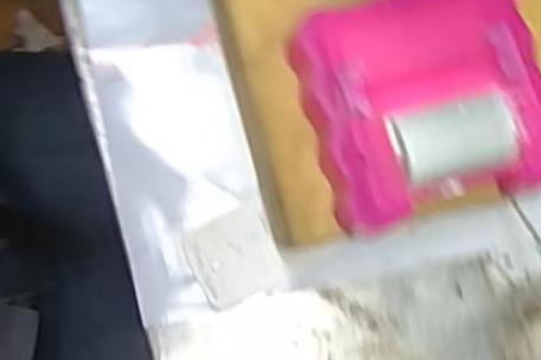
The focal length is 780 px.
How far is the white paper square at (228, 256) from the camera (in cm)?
48.4
